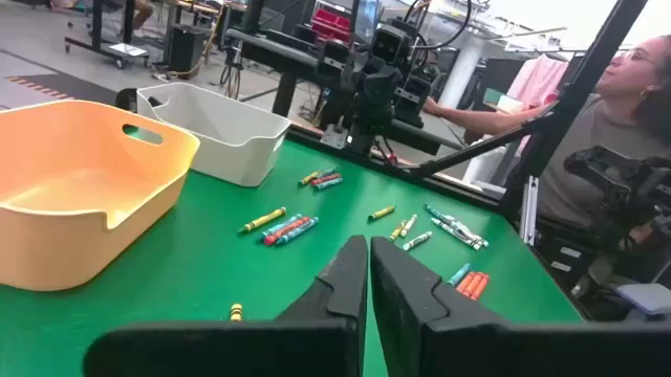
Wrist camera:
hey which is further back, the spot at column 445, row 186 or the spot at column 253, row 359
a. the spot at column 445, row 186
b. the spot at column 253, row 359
a
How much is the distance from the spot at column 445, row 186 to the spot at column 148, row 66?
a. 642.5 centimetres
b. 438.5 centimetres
b
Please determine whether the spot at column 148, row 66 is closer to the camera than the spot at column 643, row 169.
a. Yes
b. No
b
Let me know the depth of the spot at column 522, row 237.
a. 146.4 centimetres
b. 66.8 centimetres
b
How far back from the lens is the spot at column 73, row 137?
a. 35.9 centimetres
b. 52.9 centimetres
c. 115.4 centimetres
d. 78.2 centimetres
a
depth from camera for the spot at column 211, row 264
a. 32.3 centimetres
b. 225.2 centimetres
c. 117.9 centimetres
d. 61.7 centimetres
a
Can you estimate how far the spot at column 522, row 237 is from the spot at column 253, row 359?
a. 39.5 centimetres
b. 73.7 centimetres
b
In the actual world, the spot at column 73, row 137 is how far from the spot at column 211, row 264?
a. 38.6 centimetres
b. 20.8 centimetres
b
